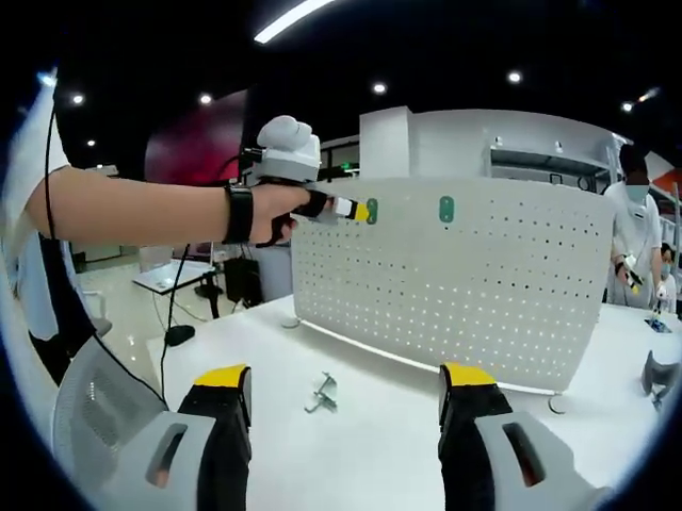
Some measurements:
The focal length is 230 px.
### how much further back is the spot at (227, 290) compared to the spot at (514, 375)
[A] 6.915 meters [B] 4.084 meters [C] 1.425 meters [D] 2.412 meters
[D]

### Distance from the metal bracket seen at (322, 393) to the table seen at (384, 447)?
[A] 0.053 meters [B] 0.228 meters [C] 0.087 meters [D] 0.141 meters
[D]

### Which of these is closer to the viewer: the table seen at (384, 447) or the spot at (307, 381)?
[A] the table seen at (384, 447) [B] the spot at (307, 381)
[A]

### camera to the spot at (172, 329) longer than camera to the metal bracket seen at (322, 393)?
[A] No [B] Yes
[B]

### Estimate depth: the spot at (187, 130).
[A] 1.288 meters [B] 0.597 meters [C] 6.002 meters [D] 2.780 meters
[B]

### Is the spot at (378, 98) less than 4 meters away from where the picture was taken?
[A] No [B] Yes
[B]

